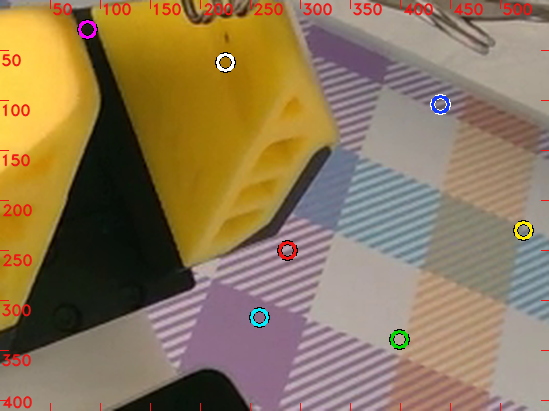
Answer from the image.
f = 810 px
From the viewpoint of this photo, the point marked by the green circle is 707 millimetres away.
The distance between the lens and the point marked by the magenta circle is 173 millimetres.
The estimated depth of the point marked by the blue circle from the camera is 831 millimetres.
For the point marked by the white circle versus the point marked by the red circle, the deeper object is the point marked by the red circle.
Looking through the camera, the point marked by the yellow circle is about 791 millimetres away.
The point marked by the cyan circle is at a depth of 682 millimetres.
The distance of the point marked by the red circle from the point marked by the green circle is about 125 millimetres.
